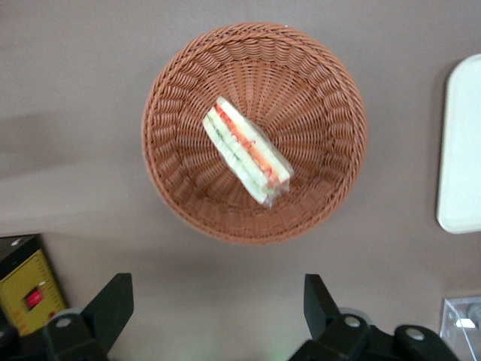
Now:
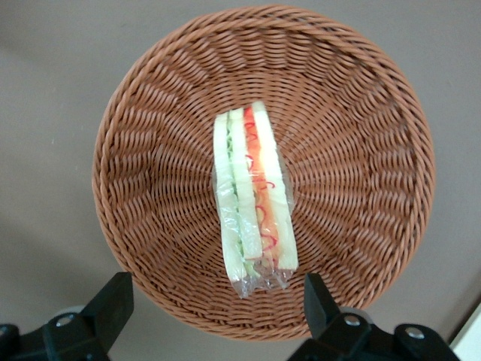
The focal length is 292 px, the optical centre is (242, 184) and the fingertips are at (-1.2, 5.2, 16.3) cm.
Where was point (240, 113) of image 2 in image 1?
[214, 111]
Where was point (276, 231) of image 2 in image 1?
[268, 164]
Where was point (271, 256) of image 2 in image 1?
[273, 179]
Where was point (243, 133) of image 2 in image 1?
[223, 122]
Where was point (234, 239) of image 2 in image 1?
[250, 182]
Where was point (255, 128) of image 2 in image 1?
[226, 115]
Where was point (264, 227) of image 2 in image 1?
[261, 167]
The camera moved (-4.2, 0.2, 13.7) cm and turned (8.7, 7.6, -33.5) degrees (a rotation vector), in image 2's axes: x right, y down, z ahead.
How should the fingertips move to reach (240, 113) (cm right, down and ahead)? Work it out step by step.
Match in image 1: (214, 111)
Lens distortion: small
Corrected for the turn = (214, 111) rotated by (-8.7, -7.6, 33.5) degrees = (210, 140)
Parallax in x = 210 - 240 = -30 px
Pixels from centre = 210 - 242 = -32 px
Depth = (focal length * move right - pixels from centre * move ahead) / parallax = (292 * (-4.2) - (-32) * 13.7) / (-30) = (-1226.4 - (-438.4)) / (-30) = -788 / (-30) = 26.3 cm
Right of the camera = (x - centre x) * depth / focal length = (240 - 242) * 26.3 / 292 = -0.2 cm
Down from the camera = (y - centre y) * depth / focal length = (113 - 184) * 26.3 / 292 = -6.4 cm
From the fingertips = (right, down, depth) - fingertips = (-0.2, -6.4, 26.3) - (-1.2, 5.2, 16.3) = (1.0, -11.6, 10.0) cm
Between the fingers? no
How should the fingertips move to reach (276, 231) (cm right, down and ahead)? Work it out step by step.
Match in image 1: (268, 164)
Lens distortion: small
Corrected for the turn = (268, 164) rotated by (-8.7, -7.6, 33.5) degrees = (225, 213)
Parallax in x = 225 - 276 = -51 px
Pixels from centre = 225 - 242 = -17 px
Depth = (focal length * move right - pixels from centre * move ahead) / parallax = (292 * (-4.2) - (-17) * 13.7) / (-51) = (-1226.4 - (-232.9)) / (-51) = -993.5 / (-51) = 19.5 cm
Right of the camera = (x - centre x) * depth / focal length = (276 - 242) * 19.5 / 292 = 2.3 cm
Down from the camera = (y - centre y) * depth / focal length = (231 - 184) * 19.5 / 292 = 3.1 cm
From the fingertips = (right, down, depth) - fingertips = (2.3, 3.1, 19.5) - (-1.2, 5.2, 16.3) = (3.5, -2.1, 3.2) cm
Between the fingers? no
